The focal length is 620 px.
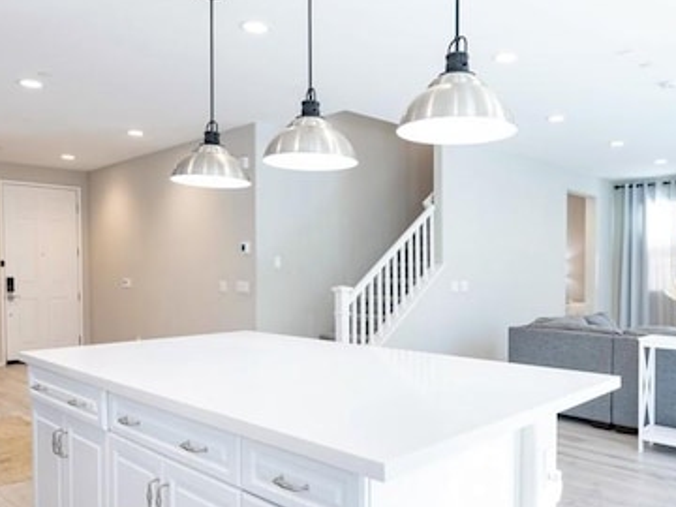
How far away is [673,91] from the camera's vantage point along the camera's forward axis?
4.74 metres

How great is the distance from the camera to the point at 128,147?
24.3ft

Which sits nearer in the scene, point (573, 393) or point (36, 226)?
point (573, 393)

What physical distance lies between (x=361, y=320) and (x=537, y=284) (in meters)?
2.90

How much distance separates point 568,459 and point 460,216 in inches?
119

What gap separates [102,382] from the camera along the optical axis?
7.28 feet

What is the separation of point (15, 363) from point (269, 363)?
712 cm

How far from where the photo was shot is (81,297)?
8.99m

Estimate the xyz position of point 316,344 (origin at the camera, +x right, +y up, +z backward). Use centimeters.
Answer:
(-10, -45, -306)

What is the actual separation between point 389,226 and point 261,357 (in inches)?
195

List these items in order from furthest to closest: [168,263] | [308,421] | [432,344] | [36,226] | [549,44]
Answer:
[36,226]
[168,263]
[432,344]
[549,44]
[308,421]

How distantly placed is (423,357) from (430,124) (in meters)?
0.99

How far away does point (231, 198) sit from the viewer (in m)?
6.32

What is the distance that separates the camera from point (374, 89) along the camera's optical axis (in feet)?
16.1

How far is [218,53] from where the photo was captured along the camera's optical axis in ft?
13.9

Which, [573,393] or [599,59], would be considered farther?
[599,59]

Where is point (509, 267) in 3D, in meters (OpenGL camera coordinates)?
(1.99, -0.17, -7.00)

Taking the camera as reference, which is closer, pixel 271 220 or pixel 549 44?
pixel 549 44

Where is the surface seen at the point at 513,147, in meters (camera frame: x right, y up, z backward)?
(1.97, 1.17, -6.86)

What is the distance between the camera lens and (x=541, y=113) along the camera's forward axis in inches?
216

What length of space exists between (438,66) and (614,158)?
419 centimetres

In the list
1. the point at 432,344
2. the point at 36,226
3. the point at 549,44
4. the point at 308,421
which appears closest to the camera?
the point at 308,421

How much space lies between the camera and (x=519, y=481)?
170 centimetres
